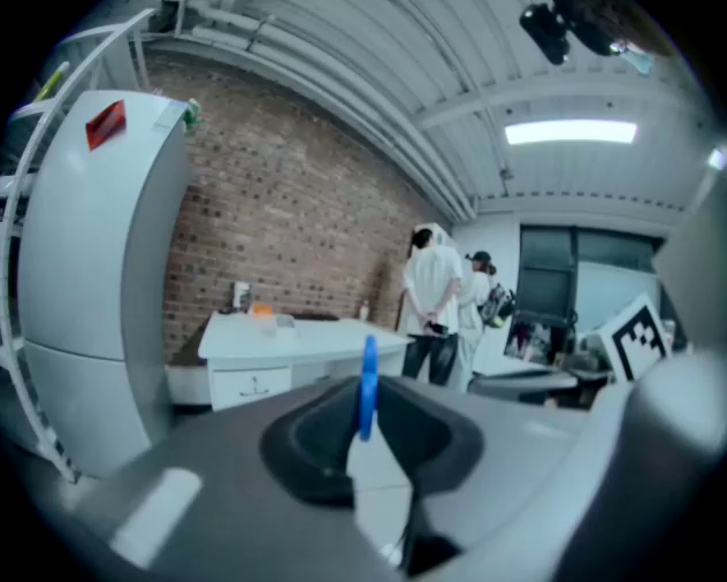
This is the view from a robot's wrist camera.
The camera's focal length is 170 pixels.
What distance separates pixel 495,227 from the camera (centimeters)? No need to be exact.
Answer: 236 cm
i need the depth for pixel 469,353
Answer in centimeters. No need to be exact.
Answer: 129 cm
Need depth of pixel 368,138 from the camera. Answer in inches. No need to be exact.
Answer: 56 in
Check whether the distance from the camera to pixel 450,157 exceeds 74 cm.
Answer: yes
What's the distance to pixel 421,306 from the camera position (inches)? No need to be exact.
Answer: 47 in
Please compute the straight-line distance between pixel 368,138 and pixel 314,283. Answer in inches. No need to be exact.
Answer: 61 in
